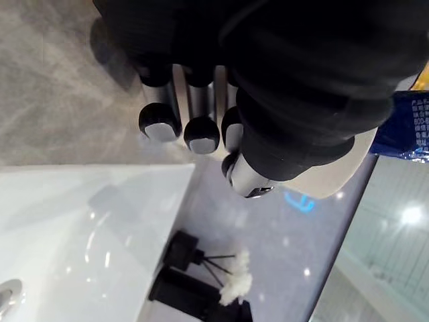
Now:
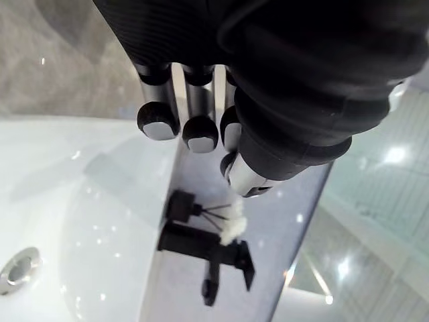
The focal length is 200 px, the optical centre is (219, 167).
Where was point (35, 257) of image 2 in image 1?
[16, 292]
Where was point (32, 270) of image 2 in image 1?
[9, 307]
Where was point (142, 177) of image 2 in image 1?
[146, 214]
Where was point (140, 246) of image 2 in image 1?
[131, 291]
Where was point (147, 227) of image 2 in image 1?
[142, 269]
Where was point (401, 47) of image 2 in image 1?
on the gripper
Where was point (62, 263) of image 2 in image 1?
[43, 301]
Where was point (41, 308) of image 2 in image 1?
out of view
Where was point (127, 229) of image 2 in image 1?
[120, 270]
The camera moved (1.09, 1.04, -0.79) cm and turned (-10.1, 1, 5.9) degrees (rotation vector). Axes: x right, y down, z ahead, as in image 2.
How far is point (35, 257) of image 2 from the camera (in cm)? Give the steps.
In image 1: (16, 292)
Lens distortion: too large to triangulate
Estimated depth ~ 24.0 cm
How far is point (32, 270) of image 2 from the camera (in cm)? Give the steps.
In image 1: (9, 307)
Lens distortion: too large to triangulate
Estimated depth ~ 24.0 cm
